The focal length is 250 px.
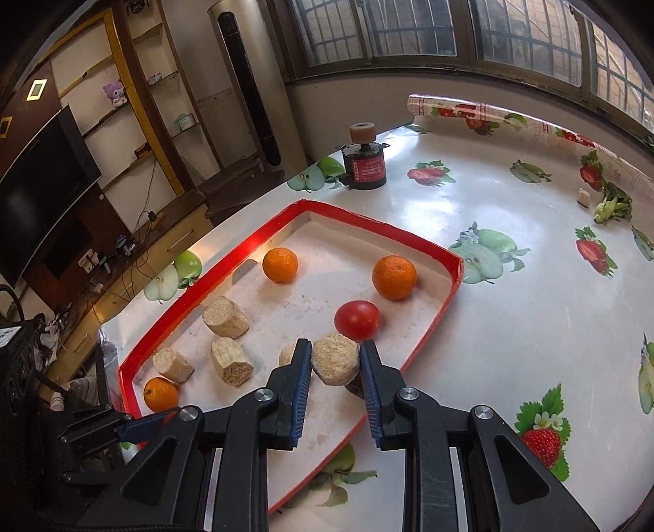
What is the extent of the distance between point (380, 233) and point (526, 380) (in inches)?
7.41

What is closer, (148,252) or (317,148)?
(148,252)

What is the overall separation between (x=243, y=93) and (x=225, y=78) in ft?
1.25

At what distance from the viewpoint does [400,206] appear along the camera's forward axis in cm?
29.7

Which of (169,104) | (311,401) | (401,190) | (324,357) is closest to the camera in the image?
(324,357)

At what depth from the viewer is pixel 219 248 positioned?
30.1 centimetres

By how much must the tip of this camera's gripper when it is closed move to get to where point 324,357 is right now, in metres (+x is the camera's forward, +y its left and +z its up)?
(-0.020, 0.005, 0.003)

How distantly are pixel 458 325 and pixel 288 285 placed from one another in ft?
0.53

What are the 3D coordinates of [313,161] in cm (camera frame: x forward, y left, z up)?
(208.4, 17.9, 108.4)

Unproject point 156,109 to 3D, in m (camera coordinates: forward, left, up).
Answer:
(1.118, 1.244, 1.215)

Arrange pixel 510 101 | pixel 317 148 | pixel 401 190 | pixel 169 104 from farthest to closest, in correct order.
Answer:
1. pixel 317 148
2. pixel 169 104
3. pixel 510 101
4. pixel 401 190

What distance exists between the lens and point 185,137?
56.26 inches

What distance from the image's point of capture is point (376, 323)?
0.587 ft

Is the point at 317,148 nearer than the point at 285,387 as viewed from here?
No

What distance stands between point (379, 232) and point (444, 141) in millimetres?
338

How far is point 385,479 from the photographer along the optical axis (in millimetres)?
123

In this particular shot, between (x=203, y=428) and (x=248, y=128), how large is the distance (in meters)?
2.23

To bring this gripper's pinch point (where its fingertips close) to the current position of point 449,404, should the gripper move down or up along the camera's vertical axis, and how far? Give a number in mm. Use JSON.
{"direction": "down", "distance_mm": 49}

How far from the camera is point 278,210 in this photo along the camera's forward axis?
0.33 metres

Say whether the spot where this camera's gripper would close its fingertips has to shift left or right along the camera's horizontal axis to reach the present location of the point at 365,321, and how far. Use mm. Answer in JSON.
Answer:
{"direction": "right", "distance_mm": 21}

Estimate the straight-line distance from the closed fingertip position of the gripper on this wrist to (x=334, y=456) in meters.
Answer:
0.08

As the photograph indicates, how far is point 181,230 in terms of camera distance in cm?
145.7

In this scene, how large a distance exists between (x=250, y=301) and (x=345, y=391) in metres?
0.13

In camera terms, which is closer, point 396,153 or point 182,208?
point 396,153

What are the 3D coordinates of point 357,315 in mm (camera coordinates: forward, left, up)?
(178, -17, -24)

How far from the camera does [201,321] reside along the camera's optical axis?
23.9 cm

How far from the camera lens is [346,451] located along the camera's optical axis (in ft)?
0.46
